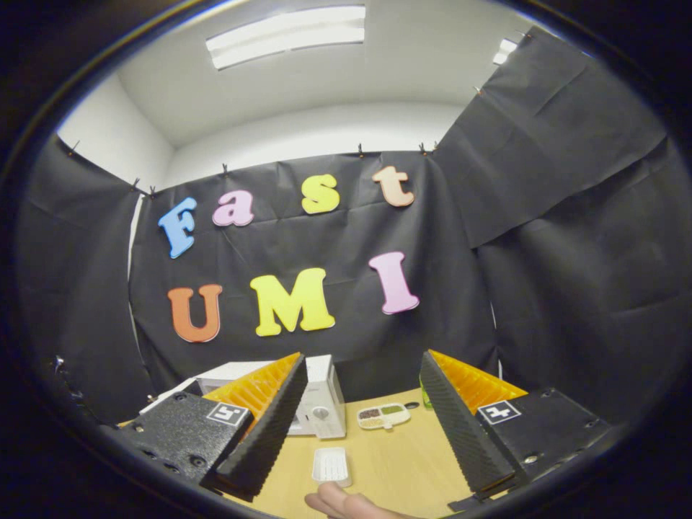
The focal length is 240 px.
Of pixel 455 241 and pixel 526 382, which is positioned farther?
pixel 455 241

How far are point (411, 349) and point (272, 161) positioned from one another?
53.34 inches

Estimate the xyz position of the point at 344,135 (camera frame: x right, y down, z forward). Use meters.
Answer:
(-0.018, -1.057, 1.505)

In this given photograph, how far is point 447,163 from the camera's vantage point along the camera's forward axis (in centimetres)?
109.2

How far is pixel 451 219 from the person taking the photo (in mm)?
1080

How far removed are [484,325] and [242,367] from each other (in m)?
1.05

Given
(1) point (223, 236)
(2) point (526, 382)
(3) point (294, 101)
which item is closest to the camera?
(2) point (526, 382)

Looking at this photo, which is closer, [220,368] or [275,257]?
[220,368]

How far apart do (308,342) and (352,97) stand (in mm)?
2318

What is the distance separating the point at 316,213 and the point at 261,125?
1.32m

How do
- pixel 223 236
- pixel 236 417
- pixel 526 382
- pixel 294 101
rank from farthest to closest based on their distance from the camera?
pixel 294 101, pixel 223 236, pixel 526 382, pixel 236 417

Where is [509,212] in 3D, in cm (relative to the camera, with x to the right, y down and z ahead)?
(64.8, -21.9, 72.8)

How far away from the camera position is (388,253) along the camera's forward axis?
104.1 cm

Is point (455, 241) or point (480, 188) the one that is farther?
point (455, 241)

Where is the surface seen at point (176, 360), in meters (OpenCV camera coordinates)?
(-0.786, 0.511, 0.735)

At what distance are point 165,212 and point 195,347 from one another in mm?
804

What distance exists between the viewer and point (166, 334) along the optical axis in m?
0.76

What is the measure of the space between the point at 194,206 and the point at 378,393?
1.37m

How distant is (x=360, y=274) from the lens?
1012mm

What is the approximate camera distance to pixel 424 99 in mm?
1777

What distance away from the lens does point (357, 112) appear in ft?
5.39

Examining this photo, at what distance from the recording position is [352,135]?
1.51 meters

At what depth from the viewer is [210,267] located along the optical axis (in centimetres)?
95.4
